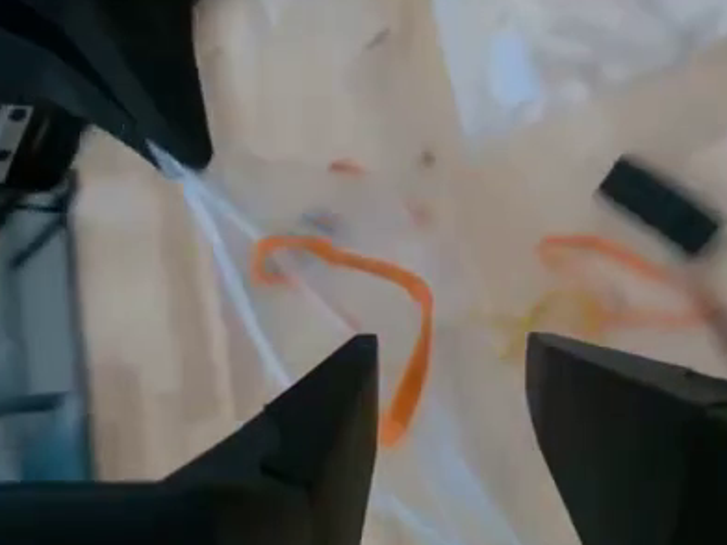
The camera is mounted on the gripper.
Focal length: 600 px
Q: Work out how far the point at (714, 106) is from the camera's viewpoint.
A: roughly 245 millimetres
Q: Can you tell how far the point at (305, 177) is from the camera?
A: roughly 409 millimetres
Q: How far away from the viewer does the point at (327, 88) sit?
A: roughly 406 millimetres
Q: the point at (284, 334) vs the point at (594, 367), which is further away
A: the point at (284, 334)
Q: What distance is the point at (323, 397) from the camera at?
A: roughly 81 millimetres
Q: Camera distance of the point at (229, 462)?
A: roughly 64 millimetres
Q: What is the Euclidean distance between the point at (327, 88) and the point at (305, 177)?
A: roughly 62 millimetres
